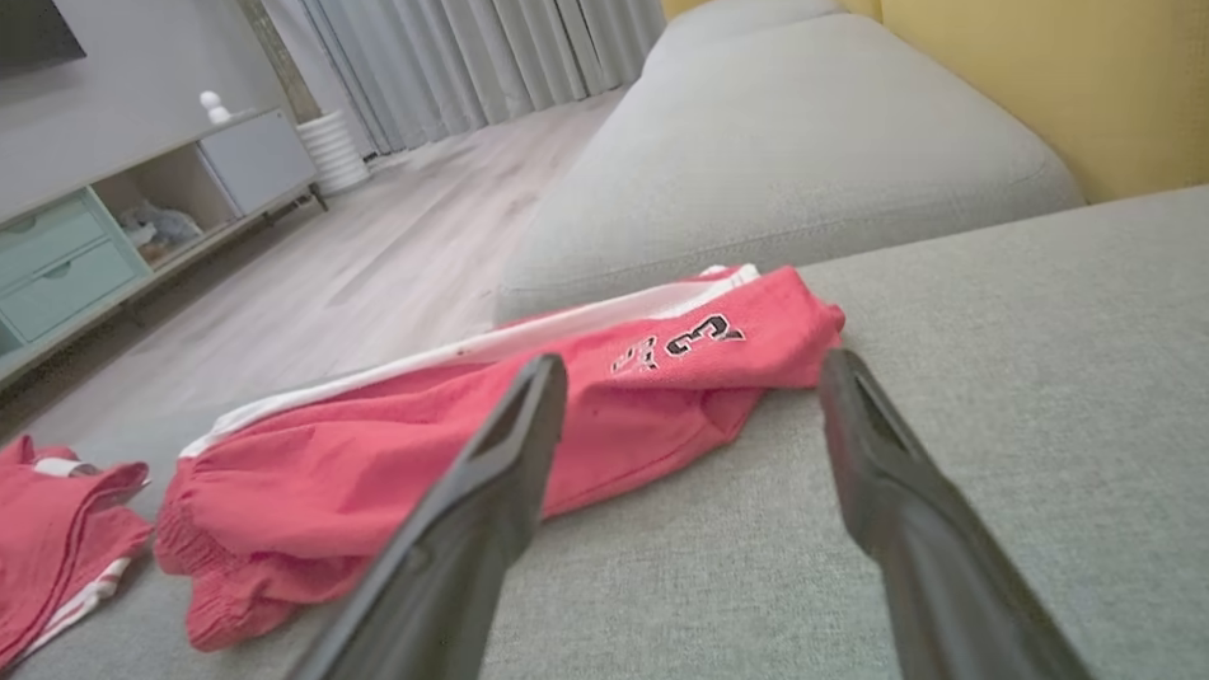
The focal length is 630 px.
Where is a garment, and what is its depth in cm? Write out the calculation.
Position in the image: (308, 472)
Edges: (156, 557), (816, 300)
Apparent span = √((816 - 156)² + (557 - 300)²) = 708 px
True span ≈ 29.2 cm
Depth = focal length × true span / apparent span = 630 × 29.2 / 708 = 26.0 cm
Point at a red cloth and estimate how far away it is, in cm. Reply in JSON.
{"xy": [8, 545], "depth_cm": 29.1}
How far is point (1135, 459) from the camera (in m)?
0.20
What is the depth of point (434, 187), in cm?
265.9
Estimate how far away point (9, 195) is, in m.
1.93
